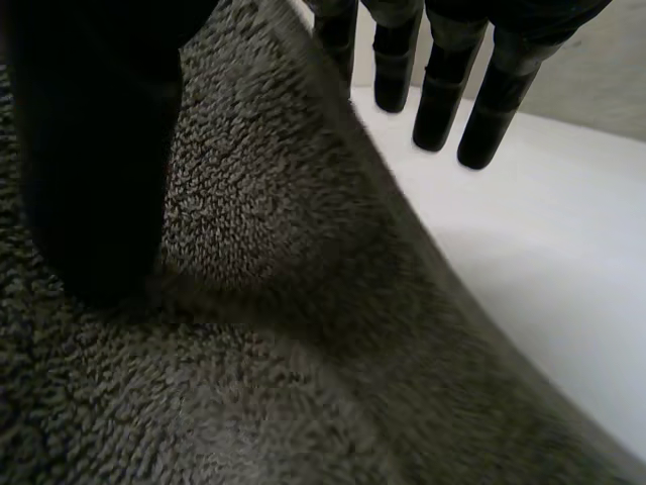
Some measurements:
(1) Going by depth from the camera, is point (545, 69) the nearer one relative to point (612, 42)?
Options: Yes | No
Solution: No
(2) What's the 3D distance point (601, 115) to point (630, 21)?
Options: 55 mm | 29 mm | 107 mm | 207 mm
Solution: 107 mm
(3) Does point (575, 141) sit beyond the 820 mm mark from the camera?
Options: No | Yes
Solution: No
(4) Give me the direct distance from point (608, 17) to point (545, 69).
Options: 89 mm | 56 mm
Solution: 89 mm
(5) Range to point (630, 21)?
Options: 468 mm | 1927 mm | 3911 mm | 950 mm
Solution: 468 mm
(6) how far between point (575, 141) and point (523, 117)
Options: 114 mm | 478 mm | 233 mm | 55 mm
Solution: 114 mm
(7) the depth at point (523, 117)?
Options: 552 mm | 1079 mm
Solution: 552 mm
